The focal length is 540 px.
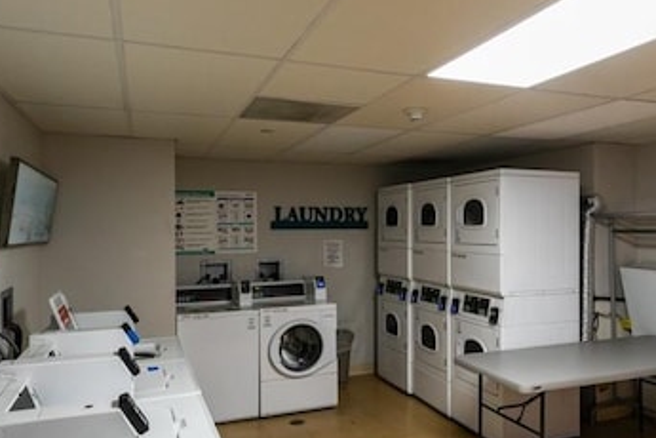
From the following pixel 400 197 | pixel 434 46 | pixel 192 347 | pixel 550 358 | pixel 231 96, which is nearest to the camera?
pixel 434 46

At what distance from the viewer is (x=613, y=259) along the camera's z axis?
4.27 metres

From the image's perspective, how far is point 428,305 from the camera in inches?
187

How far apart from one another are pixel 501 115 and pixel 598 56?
3.68ft

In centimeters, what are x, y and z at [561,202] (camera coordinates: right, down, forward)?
(180, -12, 399)

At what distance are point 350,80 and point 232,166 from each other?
3094 millimetres

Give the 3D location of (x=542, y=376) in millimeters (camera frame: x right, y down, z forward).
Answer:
(1257, 914, 3028)

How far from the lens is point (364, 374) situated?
5.78m

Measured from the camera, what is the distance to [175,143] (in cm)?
440

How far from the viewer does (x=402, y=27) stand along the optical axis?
1806 mm

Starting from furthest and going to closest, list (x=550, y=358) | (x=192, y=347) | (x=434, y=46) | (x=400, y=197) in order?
1. (x=400, y=197)
2. (x=192, y=347)
3. (x=550, y=358)
4. (x=434, y=46)

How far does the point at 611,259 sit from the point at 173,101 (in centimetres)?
356

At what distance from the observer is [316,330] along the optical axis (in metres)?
4.74

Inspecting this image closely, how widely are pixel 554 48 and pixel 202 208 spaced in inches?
153

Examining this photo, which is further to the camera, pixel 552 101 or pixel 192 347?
pixel 192 347

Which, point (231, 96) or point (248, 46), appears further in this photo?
point (231, 96)

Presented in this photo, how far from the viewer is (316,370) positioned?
4709 mm

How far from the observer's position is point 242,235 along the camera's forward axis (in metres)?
5.40

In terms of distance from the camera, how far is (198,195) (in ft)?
17.3

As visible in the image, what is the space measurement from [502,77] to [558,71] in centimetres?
24

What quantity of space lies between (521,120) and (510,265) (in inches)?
42.1

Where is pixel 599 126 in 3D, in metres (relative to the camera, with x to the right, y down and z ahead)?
(1.86, -0.63, 3.53)

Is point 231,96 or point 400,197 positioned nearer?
point 231,96
